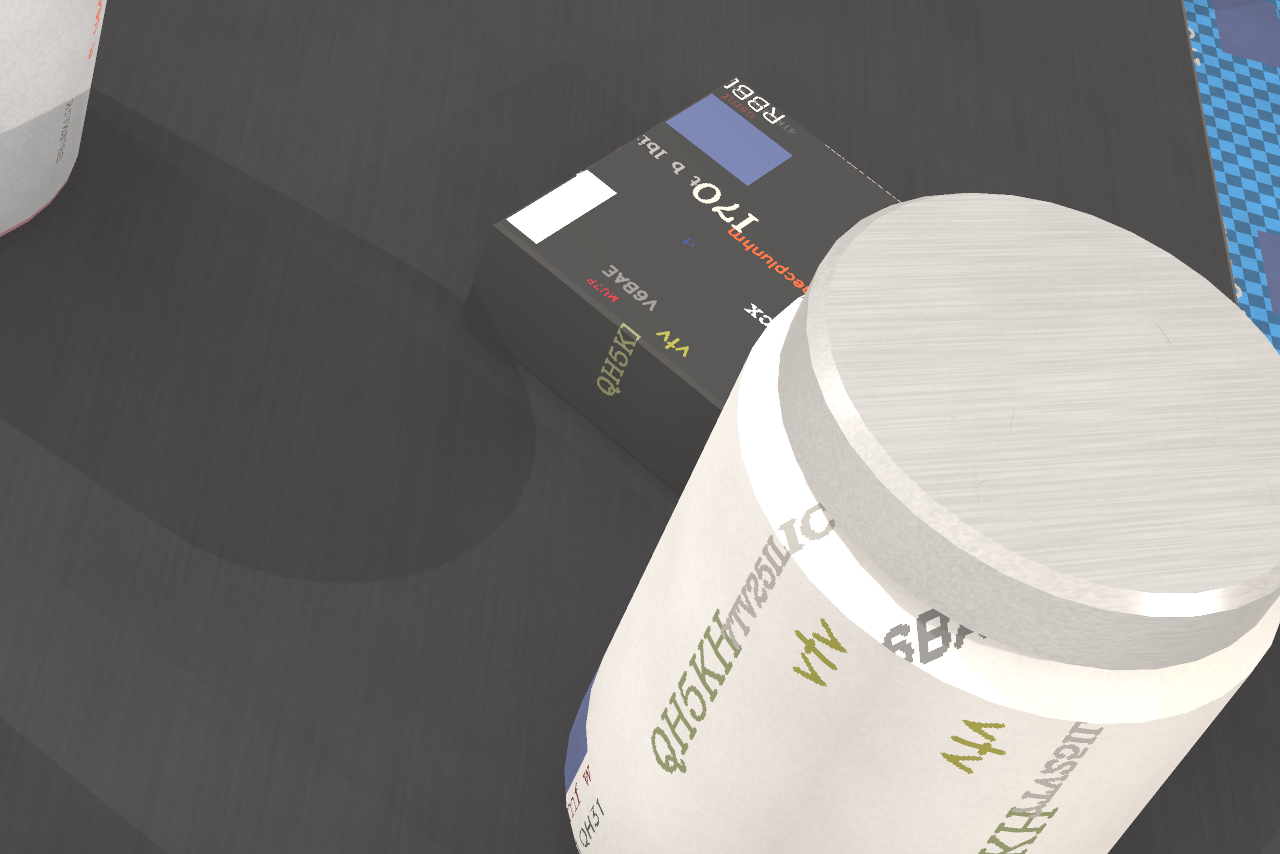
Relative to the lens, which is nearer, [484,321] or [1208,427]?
[1208,427]

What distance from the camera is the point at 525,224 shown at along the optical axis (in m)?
0.440

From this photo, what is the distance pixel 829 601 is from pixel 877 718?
1.7cm

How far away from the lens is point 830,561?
1.023 feet

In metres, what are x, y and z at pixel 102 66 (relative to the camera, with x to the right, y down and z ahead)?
(-0.102, -0.068, 0.470)

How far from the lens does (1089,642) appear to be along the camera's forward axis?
0.303 metres

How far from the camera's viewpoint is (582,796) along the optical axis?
37.5 centimetres

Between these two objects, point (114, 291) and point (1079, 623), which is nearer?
point (1079, 623)

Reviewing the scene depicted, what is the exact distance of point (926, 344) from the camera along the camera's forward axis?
0.318 m

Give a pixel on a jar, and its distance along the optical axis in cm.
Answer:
(949, 555), 29.9 cm

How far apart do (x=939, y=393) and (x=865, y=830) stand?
0.200ft

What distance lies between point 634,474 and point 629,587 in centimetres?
2.6

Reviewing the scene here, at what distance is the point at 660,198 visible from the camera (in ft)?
1.494

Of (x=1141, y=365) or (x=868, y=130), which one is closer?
(x=1141, y=365)

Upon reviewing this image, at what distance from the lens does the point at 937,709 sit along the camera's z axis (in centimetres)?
31.1

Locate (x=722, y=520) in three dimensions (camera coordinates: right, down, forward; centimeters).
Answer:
(1.1, 1.2, 32.9)

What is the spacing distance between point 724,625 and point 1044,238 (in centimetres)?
6.9

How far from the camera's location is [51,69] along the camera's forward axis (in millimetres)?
407
